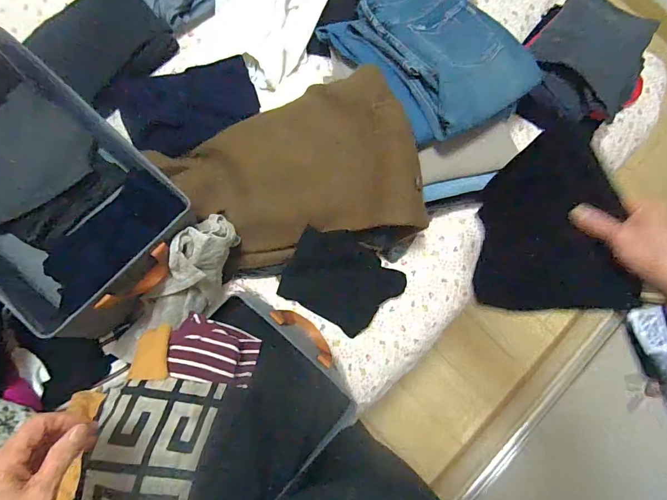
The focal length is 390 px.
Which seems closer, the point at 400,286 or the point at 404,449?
the point at 400,286

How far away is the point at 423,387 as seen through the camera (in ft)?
4.970

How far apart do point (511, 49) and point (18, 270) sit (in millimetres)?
1051

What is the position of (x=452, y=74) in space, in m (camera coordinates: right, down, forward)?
(0.211, -0.312, 0.685)

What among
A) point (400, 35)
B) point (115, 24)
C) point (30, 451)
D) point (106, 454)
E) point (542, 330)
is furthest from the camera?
point (542, 330)

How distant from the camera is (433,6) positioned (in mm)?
754

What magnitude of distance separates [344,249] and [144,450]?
476 mm

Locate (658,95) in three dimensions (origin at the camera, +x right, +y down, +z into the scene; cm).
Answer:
(76.3, -36.5, 91.8)

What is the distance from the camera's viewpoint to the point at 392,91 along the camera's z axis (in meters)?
0.716

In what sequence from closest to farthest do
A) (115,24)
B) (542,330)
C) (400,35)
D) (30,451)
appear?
(30,451)
(400,35)
(115,24)
(542,330)

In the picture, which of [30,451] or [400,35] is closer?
[30,451]

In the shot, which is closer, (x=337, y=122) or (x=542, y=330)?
(x=337, y=122)

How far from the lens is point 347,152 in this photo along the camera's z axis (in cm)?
75.5

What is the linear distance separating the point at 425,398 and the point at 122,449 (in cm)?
122.2

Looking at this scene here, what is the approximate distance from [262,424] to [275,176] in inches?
17.90

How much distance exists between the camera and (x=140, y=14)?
2.718ft

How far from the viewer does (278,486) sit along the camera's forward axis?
23.36 inches

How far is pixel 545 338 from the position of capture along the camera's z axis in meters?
1.337

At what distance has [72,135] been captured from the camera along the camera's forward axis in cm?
80.4

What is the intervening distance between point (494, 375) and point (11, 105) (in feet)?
5.193

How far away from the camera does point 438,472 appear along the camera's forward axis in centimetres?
141.9

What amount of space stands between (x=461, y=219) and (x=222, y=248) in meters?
0.514

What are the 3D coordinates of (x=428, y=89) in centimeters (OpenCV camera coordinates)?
(17.0, -28.9, 69.4)
